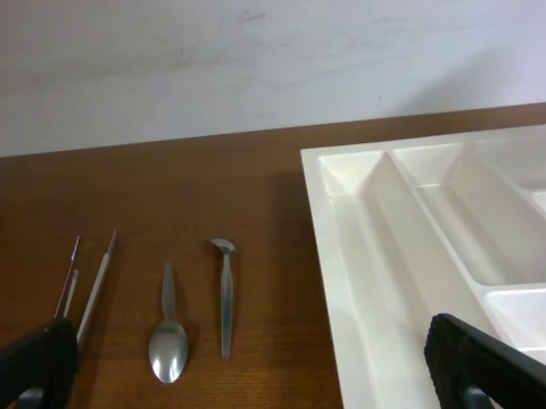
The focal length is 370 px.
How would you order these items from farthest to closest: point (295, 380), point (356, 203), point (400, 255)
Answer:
1. point (356, 203)
2. point (400, 255)
3. point (295, 380)

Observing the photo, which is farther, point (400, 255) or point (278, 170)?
point (278, 170)

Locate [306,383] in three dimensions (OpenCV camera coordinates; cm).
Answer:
(2.2, 12.0, 24.7)

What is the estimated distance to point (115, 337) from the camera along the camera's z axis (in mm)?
289

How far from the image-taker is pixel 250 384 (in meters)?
0.249

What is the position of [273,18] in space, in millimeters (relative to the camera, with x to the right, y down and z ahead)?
(0, -267, 530)

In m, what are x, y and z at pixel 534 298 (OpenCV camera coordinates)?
(0.164, 0.059, 0.238)

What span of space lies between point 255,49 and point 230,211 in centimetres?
27.3

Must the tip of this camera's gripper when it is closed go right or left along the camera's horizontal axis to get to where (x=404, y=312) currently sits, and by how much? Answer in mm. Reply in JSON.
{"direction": "right", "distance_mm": 108}

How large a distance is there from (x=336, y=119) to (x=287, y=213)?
10.29 inches

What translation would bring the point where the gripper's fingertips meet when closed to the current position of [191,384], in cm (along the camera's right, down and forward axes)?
(-5.1, 9.1, 15.7)

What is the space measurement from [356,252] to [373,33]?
1.162 feet

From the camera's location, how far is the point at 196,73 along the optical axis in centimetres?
56.8

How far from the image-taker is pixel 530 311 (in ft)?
0.793

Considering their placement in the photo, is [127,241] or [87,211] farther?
[87,211]

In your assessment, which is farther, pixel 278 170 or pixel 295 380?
pixel 278 170

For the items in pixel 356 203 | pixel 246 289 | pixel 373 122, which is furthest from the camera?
pixel 373 122

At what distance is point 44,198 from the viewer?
495 millimetres

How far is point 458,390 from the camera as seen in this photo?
0.085 m

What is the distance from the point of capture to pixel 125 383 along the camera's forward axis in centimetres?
25.7

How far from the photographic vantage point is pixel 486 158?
0.380 metres

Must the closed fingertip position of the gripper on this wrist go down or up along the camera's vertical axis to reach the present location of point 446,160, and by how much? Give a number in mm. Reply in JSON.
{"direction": "up", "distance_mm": 82}

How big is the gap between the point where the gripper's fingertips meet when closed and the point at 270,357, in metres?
0.186

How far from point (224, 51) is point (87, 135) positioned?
0.913 feet

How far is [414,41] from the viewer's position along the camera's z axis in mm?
545

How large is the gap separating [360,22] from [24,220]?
52.9 cm

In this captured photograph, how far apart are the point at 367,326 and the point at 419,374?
48 millimetres
